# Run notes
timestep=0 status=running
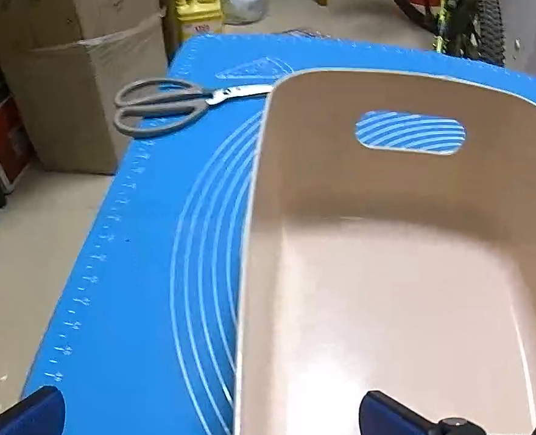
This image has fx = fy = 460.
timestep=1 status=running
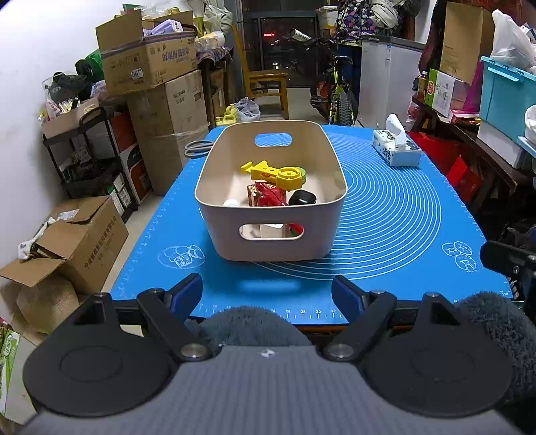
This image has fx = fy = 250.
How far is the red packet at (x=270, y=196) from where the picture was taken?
38.2 centimetres.
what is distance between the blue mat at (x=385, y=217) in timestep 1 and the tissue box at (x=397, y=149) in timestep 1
About 23.1 centimetres, straight-line.
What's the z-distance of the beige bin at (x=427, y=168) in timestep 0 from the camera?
Estimated at 32.3 centimetres.
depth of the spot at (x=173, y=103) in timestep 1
Depth: 101.1 centimetres.
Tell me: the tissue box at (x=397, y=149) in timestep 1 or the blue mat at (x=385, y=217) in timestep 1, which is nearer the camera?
The blue mat, it seems.
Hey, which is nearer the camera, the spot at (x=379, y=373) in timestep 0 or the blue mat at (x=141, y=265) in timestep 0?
The nearer one is the spot at (x=379, y=373) in timestep 0.
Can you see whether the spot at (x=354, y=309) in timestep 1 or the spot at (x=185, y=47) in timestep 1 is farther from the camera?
Probably the spot at (x=185, y=47) in timestep 1.
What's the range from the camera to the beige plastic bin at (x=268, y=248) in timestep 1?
Estimated at 34.1 centimetres.
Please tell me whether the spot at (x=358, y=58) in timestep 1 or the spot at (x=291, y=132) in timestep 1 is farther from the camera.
The spot at (x=358, y=58) in timestep 1 lies farther out.
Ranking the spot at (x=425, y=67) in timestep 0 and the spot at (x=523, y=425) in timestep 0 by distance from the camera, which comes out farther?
I'd go with the spot at (x=425, y=67) in timestep 0.
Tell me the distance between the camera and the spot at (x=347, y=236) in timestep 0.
It's 33.7 centimetres away.
